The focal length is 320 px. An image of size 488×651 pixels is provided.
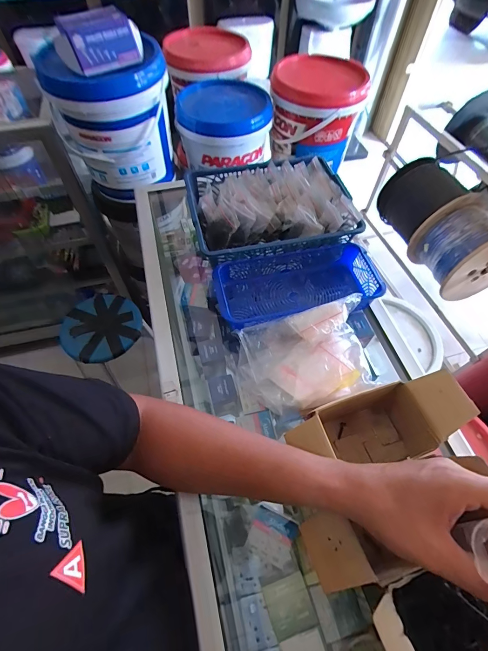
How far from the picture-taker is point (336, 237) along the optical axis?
22.16 inches

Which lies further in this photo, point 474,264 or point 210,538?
point 474,264

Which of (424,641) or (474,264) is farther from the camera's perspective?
(474,264)

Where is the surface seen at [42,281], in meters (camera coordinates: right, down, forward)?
(-0.960, -0.212, 1.522)

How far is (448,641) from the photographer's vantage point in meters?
0.271

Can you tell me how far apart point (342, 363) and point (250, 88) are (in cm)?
106.5

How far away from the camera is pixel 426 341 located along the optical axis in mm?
977

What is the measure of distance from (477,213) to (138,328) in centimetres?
141.0

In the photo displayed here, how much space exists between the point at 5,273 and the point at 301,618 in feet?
5.566

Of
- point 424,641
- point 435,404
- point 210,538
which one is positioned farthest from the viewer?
point 210,538

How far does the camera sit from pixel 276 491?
313 millimetres

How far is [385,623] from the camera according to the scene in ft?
0.888

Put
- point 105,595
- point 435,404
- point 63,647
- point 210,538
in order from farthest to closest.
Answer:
1. point 210,538
2. point 435,404
3. point 105,595
4. point 63,647

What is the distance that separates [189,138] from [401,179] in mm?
937

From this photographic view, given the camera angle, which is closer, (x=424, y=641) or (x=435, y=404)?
(x=424, y=641)

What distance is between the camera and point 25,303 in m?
1.569

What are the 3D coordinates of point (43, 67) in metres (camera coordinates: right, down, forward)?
(-0.562, -0.724, 0.894)

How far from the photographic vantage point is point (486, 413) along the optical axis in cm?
126.8

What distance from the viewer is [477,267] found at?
1.188 metres

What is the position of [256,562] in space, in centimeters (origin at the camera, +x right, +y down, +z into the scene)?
(2.9, 53.4, 71.8)

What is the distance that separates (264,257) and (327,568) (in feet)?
1.407

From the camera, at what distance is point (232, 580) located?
28.18 inches

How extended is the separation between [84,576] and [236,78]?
1.391 meters
